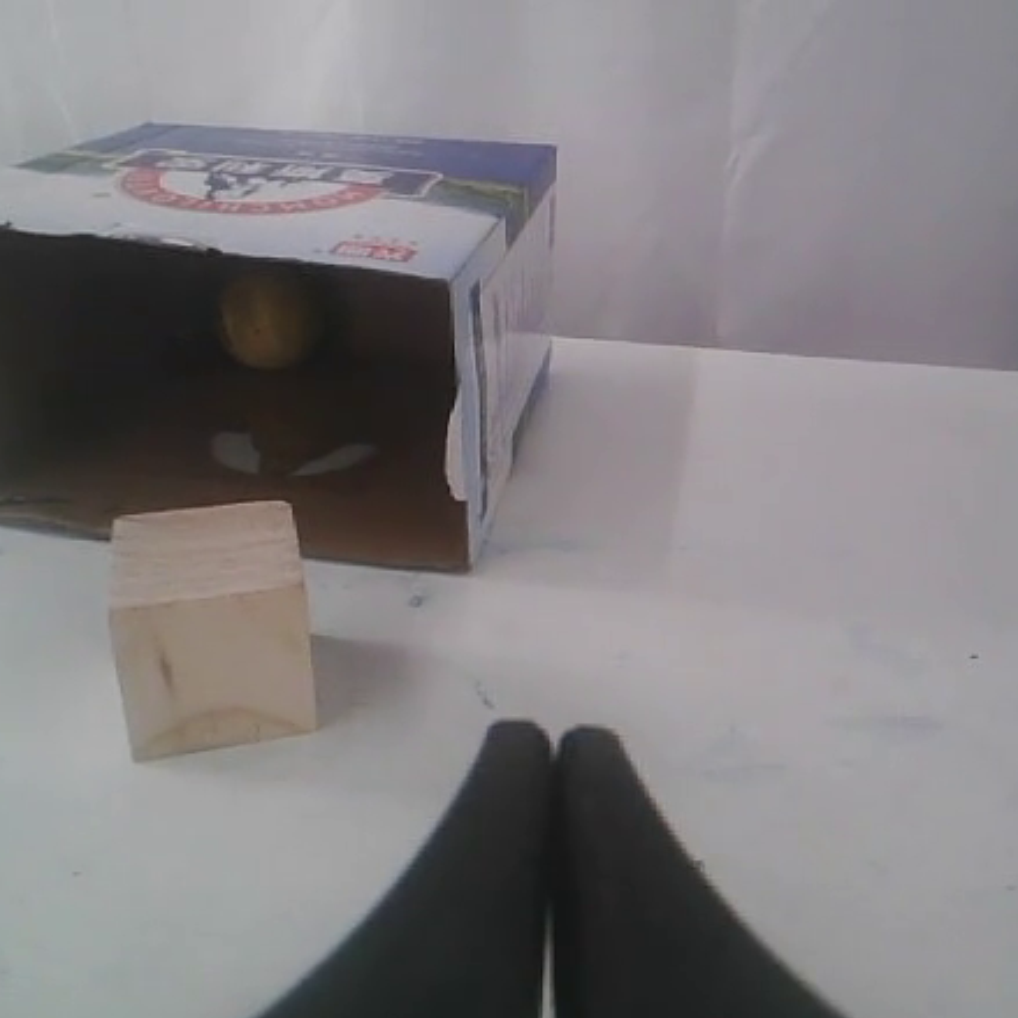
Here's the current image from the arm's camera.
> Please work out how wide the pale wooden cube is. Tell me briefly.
Somewhere near 60 millimeters.
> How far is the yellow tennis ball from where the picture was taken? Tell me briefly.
Estimated at 623 millimeters.
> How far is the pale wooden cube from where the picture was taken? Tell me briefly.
Roughly 364 millimeters.
